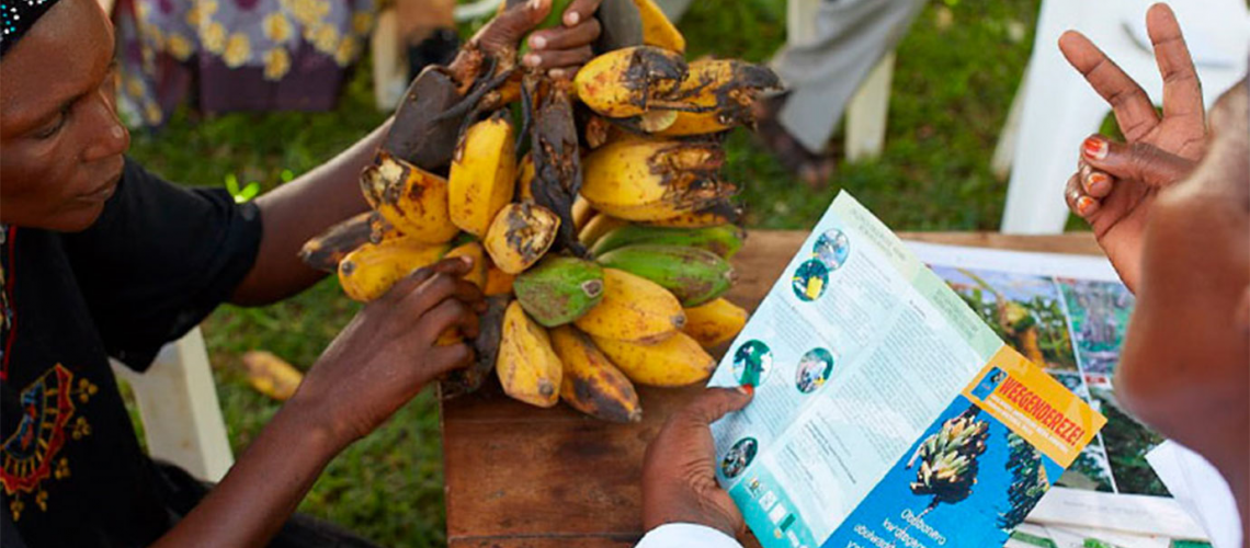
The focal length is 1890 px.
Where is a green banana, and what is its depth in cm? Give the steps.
Pixel: (675, 237)
Endpoints: (595, 241), (746, 237)
Apparent span = sqrt((746 - 595)**2 + (241 - 237)**2) = 151 px
Physical span ~ 12.4 cm
Distance = focal length * physical span / apparent span = 1890 * 12.4 / 151 = 155.2 cm
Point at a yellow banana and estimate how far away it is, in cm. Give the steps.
Pixel: (654, 179)
Endpoints: (582, 181), (731, 183)
Apparent span = sqrt((731 - 582)**2 + (183 - 181)**2) = 149 px
Physical span ~ 11.6 cm
Distance = focal length * physical span / apparent span = 1890 * 11.6 / 149 = 147.1 cm
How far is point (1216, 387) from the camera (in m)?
1.012
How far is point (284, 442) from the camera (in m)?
1.473
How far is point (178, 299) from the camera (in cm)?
165.8
